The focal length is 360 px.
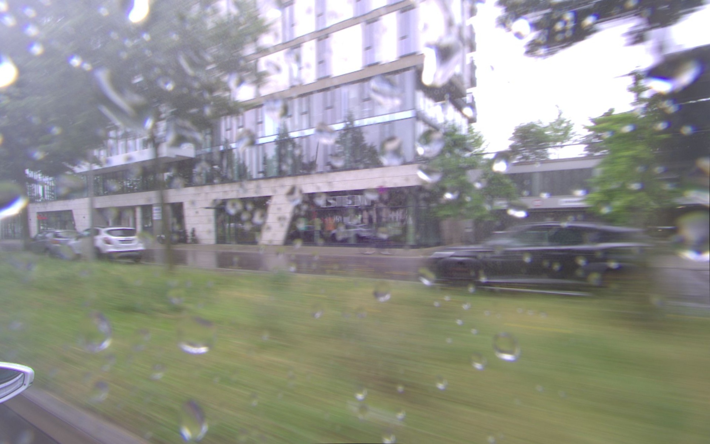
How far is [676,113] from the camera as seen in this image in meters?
4.48

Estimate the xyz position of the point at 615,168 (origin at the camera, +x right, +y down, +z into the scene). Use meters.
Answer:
(11.49, -2.56, 16.05)

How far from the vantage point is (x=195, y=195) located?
30.1 meters

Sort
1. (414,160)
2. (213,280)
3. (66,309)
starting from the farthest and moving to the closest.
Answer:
(414,160) → (213,280) → (66,309)

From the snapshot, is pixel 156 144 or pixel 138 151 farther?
pixel 138 151

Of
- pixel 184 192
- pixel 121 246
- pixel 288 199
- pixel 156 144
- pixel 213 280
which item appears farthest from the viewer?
pixel 184 192

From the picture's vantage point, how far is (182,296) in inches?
232

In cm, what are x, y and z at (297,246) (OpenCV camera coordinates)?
(-385, 111, 2417)

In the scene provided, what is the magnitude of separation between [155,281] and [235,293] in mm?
2548

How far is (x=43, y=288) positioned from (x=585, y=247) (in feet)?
36.6

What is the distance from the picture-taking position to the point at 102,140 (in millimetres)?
9319

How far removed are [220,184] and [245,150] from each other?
134 inches

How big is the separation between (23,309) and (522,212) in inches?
1104

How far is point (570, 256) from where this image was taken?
6.78 metres

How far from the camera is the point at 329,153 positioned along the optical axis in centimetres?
2800

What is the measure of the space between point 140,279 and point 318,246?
52.5ft

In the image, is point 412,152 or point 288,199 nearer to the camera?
point 412,152

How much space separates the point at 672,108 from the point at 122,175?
153 feet

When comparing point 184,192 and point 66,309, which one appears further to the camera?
point 184,192

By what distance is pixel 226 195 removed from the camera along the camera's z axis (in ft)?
92.2

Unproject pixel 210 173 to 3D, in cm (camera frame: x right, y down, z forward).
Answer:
(-1178, -433, 2953)

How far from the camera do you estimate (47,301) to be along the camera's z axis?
22.1 ft

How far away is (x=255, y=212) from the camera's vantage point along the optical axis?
26597 millimetres
